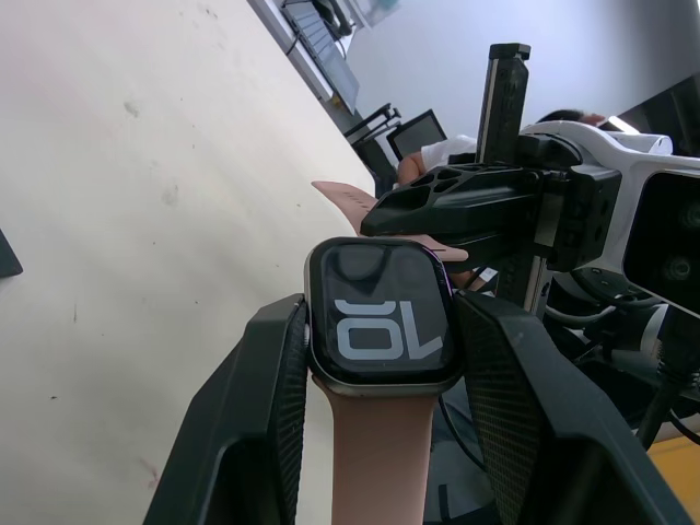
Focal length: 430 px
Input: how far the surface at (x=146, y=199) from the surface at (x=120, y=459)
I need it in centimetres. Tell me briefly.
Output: Somewhere around 11.9 cm.
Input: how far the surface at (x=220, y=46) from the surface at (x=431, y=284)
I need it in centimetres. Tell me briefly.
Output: Somewhere around 34.3 cm.
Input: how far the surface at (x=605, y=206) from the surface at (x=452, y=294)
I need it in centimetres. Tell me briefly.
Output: Somewhere around 8.0 cm.
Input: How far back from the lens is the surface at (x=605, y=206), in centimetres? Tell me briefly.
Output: Its depth is about 14.5 cm.
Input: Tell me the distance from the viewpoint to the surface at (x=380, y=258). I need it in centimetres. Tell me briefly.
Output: Approximately 10.7 cm.
